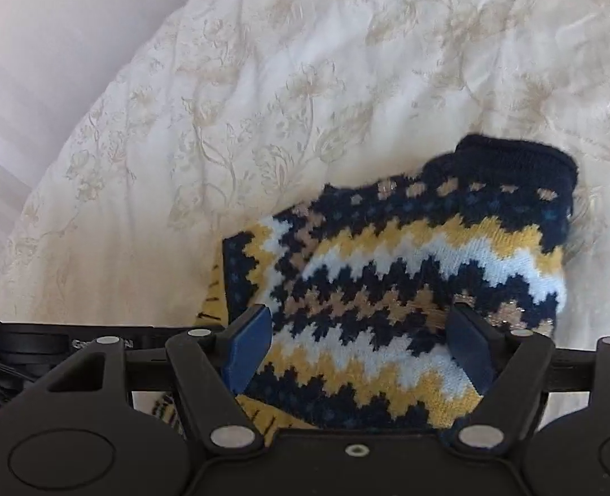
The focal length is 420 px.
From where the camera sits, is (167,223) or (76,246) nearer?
(167,223)

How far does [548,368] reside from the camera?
7.5cm

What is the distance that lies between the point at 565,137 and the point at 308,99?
0.724 feet

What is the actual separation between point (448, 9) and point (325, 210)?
23.4 cm

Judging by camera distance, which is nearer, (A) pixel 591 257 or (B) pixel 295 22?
(A) pixel 591 257

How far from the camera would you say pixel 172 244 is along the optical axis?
0.38m

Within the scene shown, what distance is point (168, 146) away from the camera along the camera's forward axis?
451 mm

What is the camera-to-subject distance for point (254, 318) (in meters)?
0.12

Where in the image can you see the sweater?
(410, 264)

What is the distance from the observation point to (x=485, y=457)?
5.1 centimetres

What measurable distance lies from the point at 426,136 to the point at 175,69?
0.45m

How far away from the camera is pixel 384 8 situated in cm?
34.6

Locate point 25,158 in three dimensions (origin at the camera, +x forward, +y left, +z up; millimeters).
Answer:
(1135, 928, 267)

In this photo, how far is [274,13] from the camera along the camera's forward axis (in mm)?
496

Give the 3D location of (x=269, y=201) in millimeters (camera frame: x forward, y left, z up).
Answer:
(321, 27, 36)

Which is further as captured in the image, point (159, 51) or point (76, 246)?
point (159, 51)

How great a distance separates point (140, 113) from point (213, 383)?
54.8cm

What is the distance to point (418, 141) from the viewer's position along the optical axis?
0.26 metres
